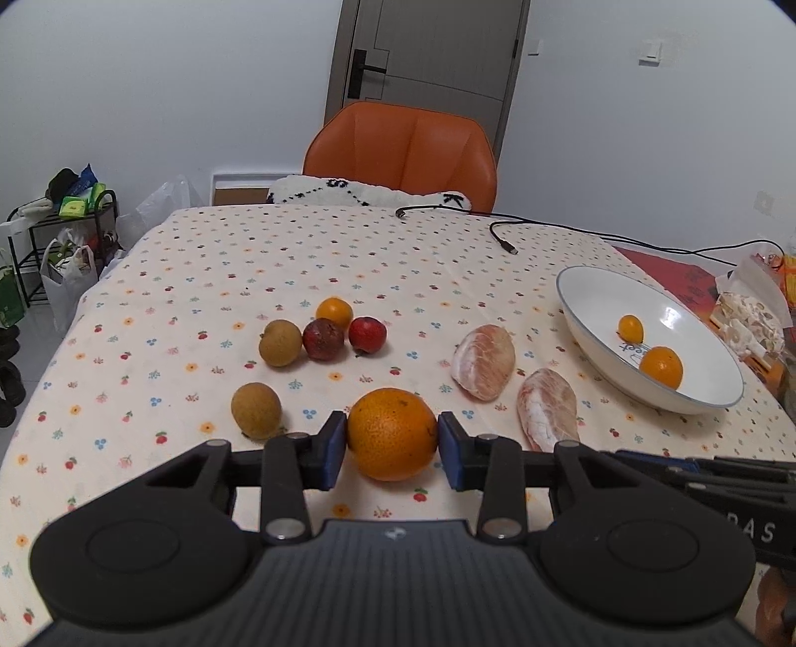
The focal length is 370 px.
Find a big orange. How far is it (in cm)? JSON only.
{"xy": [391, 423], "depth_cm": 14.2}
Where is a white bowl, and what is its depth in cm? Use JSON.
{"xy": [595, 297], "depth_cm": 33.4}
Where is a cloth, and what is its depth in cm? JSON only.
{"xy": [294, 189], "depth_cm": 79.2}
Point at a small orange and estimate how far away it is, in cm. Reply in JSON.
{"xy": [661, 362], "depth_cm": 22.3}
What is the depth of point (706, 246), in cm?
73.6
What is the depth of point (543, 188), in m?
1.428
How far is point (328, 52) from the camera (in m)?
1.247
